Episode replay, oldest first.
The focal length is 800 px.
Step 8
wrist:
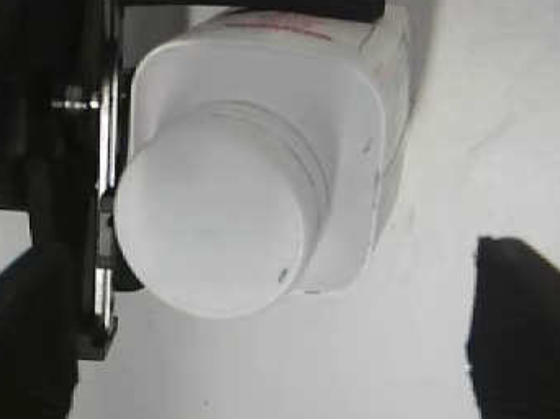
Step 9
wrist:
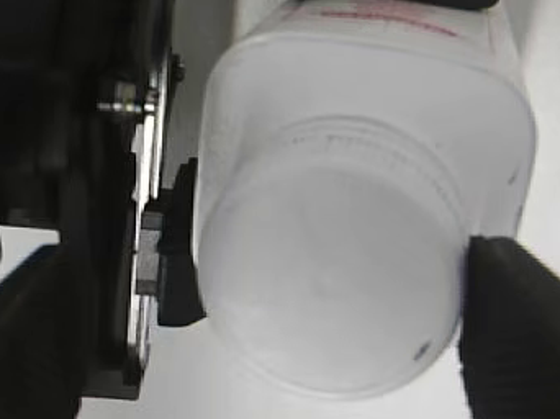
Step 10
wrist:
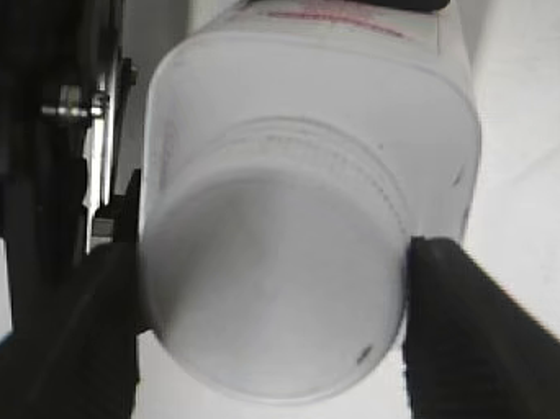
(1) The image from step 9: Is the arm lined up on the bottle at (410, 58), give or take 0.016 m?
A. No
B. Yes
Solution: A
